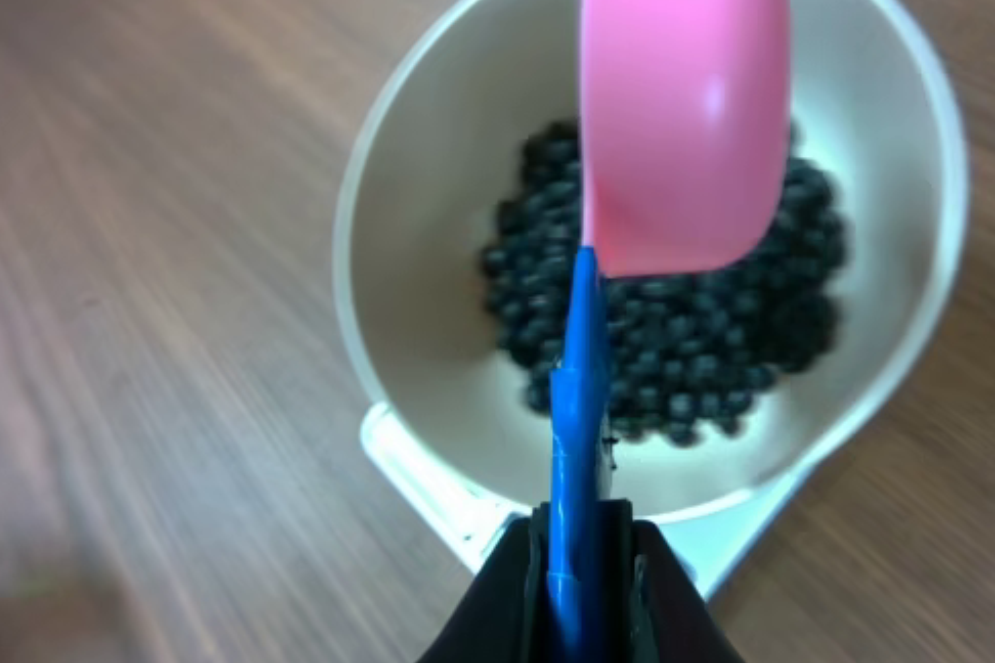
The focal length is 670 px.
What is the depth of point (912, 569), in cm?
21.9
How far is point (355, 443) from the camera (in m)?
0.31
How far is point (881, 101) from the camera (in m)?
0.18
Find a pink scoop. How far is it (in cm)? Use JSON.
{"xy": [686, 1], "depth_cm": 10.6}
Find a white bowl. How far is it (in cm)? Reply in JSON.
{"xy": [482, 82], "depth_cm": 22.2}
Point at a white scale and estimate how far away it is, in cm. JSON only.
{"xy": [709, 539], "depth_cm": 22.2}
